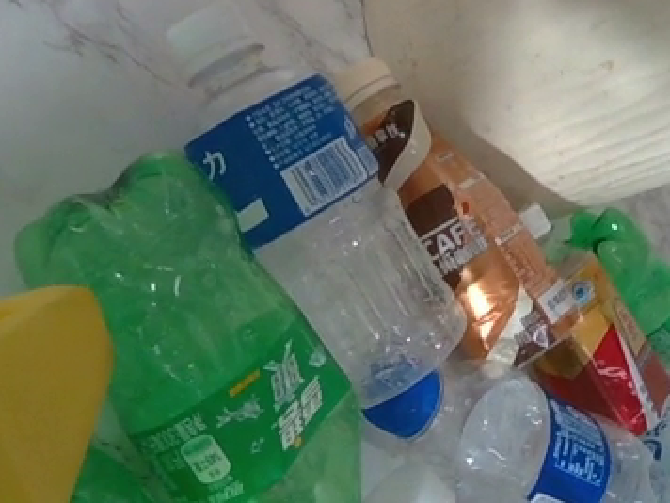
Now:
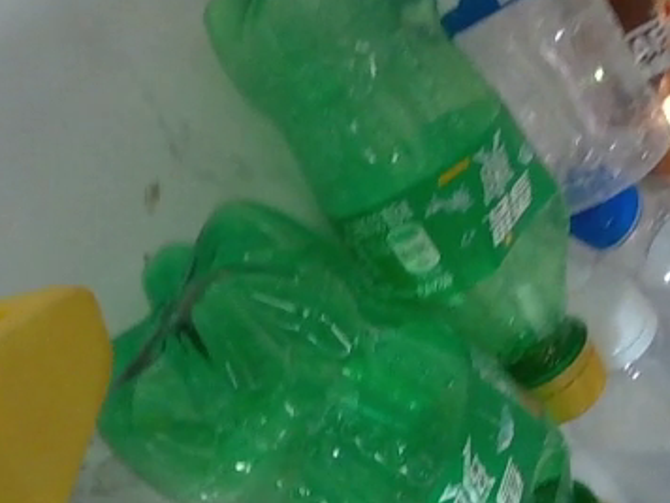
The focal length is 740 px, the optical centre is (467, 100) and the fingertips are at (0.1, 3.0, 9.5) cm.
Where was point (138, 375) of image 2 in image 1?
out of view
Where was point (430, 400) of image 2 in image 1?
out of view
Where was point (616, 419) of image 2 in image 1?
out of view
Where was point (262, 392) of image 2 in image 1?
out of view
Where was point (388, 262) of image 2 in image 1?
[183, 474]
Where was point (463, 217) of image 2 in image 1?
[254, 425]
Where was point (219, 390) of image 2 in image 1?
out of view
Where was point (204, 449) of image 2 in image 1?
out of view
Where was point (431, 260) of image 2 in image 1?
[223, 470]
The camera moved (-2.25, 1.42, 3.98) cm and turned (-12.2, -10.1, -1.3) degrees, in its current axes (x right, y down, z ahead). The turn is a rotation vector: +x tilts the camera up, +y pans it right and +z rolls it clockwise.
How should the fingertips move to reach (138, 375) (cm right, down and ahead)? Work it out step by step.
Same point in image 1: out of view, so can't triangulate
Depth ~ 14.3 cm
Right of the camera = (x - centre x) * depth / focal length = (138 - 467) * 14.3 / 740 = -6.4 cm
Down from the camera = (y - centre y) * depth / focal length = (375 - 100) * 14.3 / 740 = 5.3 cm
From the fingertips = (right, down, depth) - fingertips = (-6.4, 5.3, 14.3) - (0.1, 3.0, 9.5) = (-6.5, 2.3, 4.8) cm
Between the fingers? no
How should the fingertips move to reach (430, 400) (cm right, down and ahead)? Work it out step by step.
Same point in image 1: out of view, so can't triangulate
Depth ~ 16.6 cm
Right of the camera = (x - centre x) * depth / focal length = (430 - 467) * 16.6 / 740 = -0.8 cm
Down from the camera = (y - centre y) * depth / focal length = (400 - 100) * 16.6 / 740 = 6.7 cm
From the fingertips = (right, down, depth) - fingertips = (-0.8, 6.7, 16.6) - (0.1, 3.0, 9.5) = (-0.9, 3.7, 7.1) cm
Between the fingers? no
